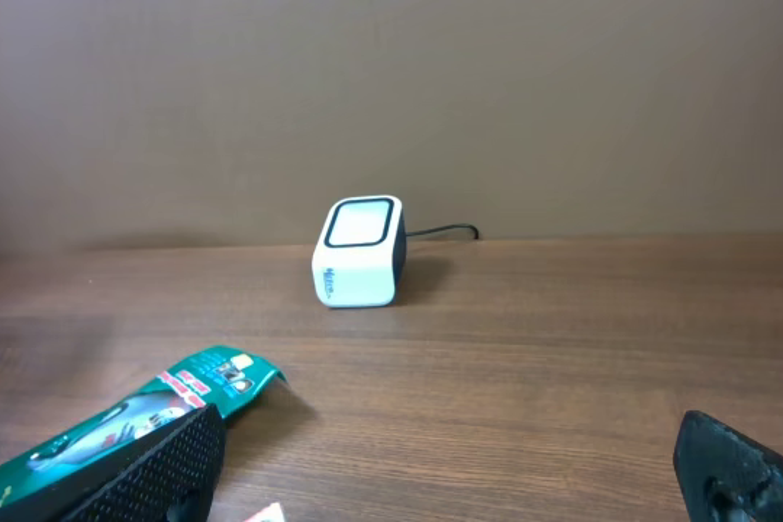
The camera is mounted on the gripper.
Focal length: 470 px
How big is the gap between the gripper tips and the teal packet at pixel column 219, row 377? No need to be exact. About 33 centimeters.
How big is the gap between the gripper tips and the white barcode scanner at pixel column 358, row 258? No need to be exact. About 41 centimeters.
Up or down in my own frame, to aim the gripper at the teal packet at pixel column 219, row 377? Down.
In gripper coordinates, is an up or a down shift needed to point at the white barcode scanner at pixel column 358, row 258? Down.
